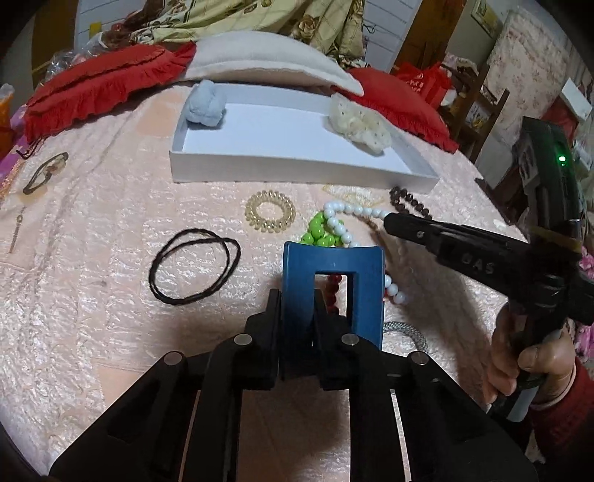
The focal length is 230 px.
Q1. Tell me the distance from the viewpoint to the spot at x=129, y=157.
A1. Around 7.2 inches.

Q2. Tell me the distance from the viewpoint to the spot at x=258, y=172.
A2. Around 7.7 inches.

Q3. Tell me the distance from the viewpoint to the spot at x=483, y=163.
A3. Around 43.1 inches.

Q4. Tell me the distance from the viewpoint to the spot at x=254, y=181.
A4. Around 8.1 inches.

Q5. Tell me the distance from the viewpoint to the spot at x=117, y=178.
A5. Around 6.5 inches.

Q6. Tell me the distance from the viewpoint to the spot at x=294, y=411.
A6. Around 4.1 inches.

